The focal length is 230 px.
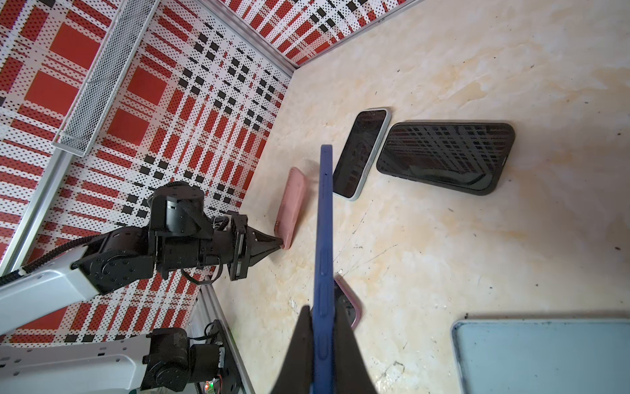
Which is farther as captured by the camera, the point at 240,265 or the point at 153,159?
the point at 153,159

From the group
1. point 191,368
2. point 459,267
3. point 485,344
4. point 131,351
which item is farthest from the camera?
point 191,368

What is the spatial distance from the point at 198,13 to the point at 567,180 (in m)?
0.87

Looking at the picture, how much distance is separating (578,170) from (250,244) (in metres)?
0.41

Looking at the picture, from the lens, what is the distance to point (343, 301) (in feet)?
0.99

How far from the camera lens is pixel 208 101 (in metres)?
0.70

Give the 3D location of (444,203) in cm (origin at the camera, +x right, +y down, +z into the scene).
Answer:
(14.7, 0.6, 25.6)

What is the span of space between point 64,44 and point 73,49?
0.050ft

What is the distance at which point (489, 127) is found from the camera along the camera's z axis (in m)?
0.23

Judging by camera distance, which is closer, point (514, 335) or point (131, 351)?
point (514, 335)

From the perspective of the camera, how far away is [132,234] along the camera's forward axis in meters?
0.35

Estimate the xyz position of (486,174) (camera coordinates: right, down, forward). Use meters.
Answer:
(0.172, -0.021, 0.225)

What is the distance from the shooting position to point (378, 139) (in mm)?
350

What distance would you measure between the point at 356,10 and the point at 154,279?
88.7cm

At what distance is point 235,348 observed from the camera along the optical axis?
487mm

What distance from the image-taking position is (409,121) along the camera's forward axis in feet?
1.08

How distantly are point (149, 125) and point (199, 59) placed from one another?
23.1cm

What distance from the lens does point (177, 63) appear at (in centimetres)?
63.9

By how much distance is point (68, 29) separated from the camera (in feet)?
1.70

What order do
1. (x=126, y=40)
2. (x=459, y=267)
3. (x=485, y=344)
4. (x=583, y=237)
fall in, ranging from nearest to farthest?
(x=583, y=237) → (x=485, y=344) → (x=459, y=267) → (x=126, y=40)

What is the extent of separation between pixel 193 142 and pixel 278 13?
0.43 metres

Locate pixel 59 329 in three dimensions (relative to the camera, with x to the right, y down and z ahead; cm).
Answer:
(-64.8, 31.2, 59.2)

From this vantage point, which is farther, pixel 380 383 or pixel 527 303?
pixel 380 383
